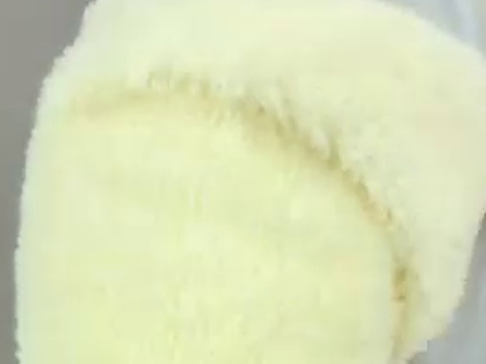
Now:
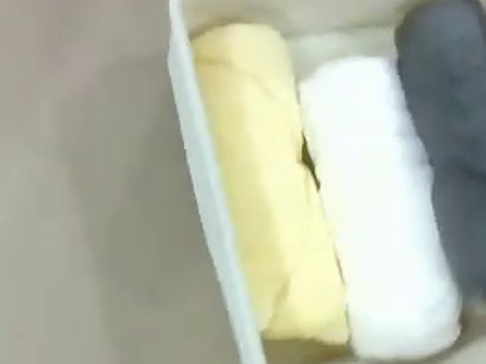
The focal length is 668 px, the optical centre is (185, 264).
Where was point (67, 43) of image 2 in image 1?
out of view
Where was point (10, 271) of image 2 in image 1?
[49, 21]
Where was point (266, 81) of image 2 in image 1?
out of view
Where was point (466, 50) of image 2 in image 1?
out of view
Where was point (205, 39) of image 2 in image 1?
out of view
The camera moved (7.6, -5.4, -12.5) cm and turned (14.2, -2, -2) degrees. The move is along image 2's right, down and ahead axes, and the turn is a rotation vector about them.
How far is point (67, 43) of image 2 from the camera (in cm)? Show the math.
Same point in image 1: out of view, so can't triangulate
Depth ≈ 50.9 cm
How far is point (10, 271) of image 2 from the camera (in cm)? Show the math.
Same point in image 1: (49, 21)
Lens distortion: too large to triangulate
Depth ≈ 51.0 cm
